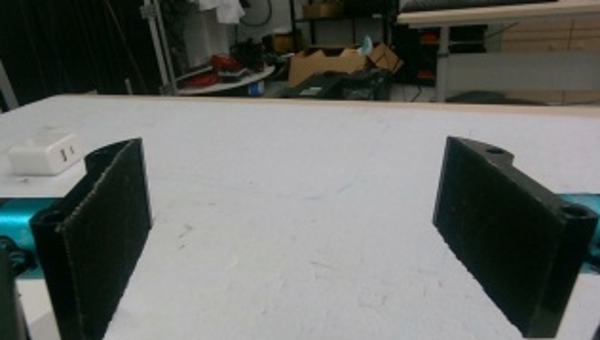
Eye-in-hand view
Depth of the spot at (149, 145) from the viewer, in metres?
0.417 m

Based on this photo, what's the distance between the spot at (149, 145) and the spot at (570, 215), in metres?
0.399 m

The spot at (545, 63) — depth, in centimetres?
166.9 cm

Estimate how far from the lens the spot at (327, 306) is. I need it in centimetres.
19.8 cm

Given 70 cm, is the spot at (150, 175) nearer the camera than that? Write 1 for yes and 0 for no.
1

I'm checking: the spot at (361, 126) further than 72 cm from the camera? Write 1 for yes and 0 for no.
0

